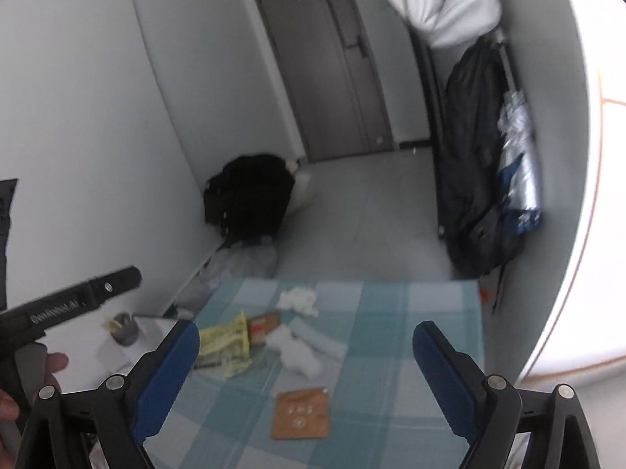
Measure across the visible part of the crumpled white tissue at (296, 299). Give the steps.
True span ≈ 5.5 cm
Edges: (278, 298), (316, 302)
Apparent span = √((316 - 278)² + (302 - 298)²) = 38 px
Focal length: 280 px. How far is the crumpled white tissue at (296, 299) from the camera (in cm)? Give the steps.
Depth = focal length · true span / apparent span = 280 · 5.5 / 38 = 40.5 cm
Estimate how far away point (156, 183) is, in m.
1.108
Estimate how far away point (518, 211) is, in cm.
34.3
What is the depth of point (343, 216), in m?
1.539
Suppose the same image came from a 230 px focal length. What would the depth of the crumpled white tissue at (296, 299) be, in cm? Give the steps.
Depth = focal length · true span / apparent span = 230 · 5.5 / 38 = 33.3 cm
